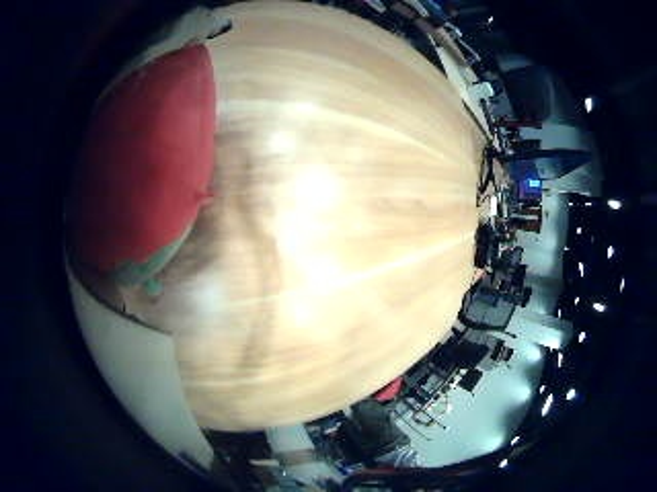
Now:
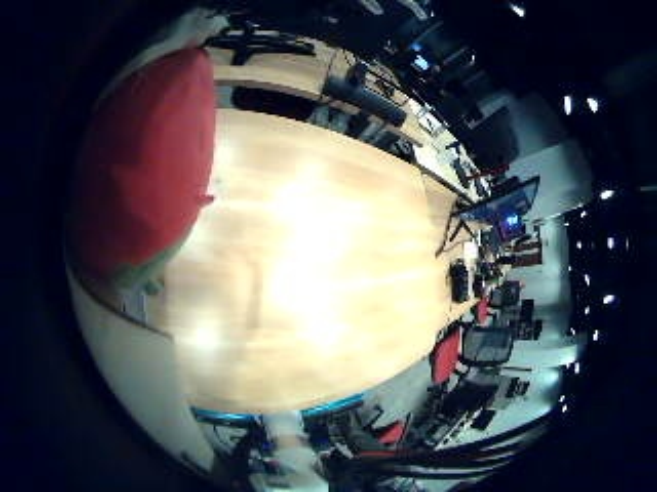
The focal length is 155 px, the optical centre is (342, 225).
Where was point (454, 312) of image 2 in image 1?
[474, 277]
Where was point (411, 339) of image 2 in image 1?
[440, 323]
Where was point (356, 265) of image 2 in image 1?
[390, 233]
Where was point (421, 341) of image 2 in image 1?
[448, 321]
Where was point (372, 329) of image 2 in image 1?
[403, 328]
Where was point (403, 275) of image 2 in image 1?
[449, 243]
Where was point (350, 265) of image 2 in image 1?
[379, 235]
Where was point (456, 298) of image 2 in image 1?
[477, 263]
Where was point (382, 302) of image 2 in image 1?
[421, 288]
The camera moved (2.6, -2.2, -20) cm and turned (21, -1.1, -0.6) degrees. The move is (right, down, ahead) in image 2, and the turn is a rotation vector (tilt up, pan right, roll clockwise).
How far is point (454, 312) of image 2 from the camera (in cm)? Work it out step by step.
Same point in image 1: (474, 277)
Lens distortion: too large to triangulate
Estimated depth ≈ 60.2 cm
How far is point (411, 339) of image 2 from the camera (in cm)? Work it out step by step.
Same point in image 1: (440, 323)
Lens distortion: too large to triangulate
Estimated depth ≈ 38.7 cm
